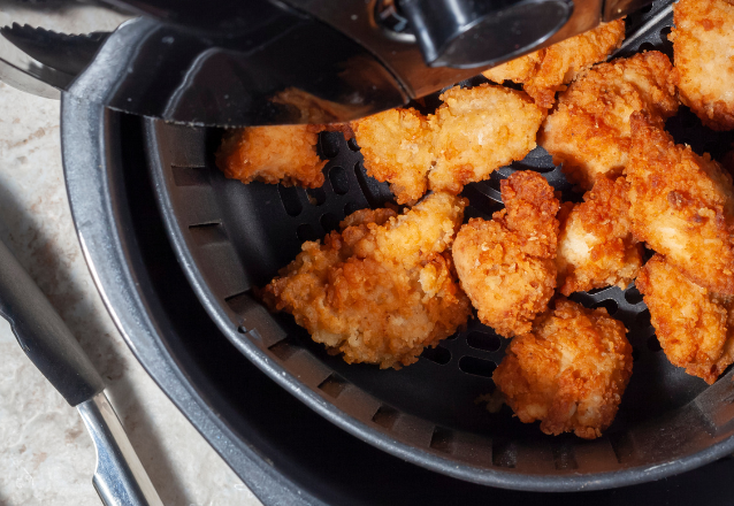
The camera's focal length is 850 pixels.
quick check: point x=74, y=306 or the fried chicken nugget at x=377, y=283 closer to cam?
the fried chicken nugget at x=377, y=283
What's the 3D distance the fried chicken nugget at x=377, y=283 to the ventilation hole in basket at x=372, y=189?
My estimate is 1.9 inches.
What distance separates point x=0, y=435 from point x=251, y=159?
About 5.9 inches, straight-line.
Checking: how far is the ventilation hole in basket at x=372, y=189 from my camera right now?
It's 12.3 inches away.
